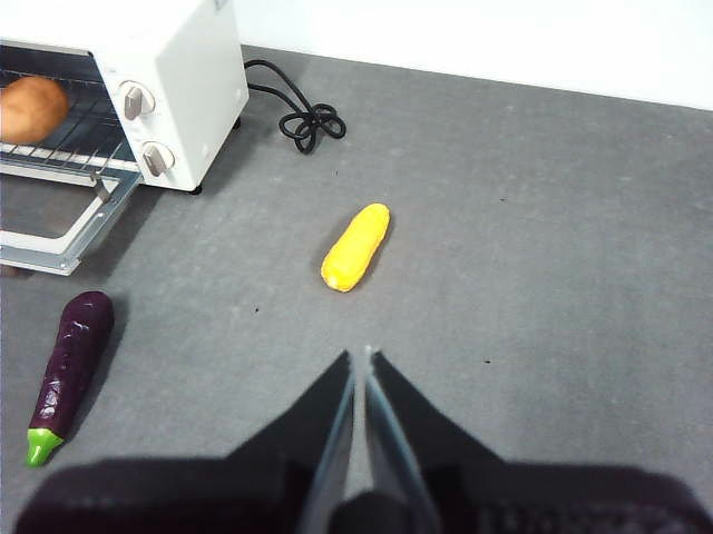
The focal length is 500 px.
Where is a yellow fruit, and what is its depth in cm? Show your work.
Position in the image: (355, 246)
Edge pixels: (340, 235), (373, 256)
Span in pixels = √((373 - 340)² + (256 - 235)²) = 39 px
Actual span ≈ 4.3 cm
Distance = focal length · actual span / span in pixels = 500 · 4.3 / 39 = 55.1 cm
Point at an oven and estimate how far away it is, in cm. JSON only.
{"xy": [167, 67], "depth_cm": 49.1}
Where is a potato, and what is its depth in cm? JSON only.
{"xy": [31, 108], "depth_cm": 53.7}
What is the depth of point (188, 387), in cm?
48.0
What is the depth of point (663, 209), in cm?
65.4
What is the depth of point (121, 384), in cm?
48.0
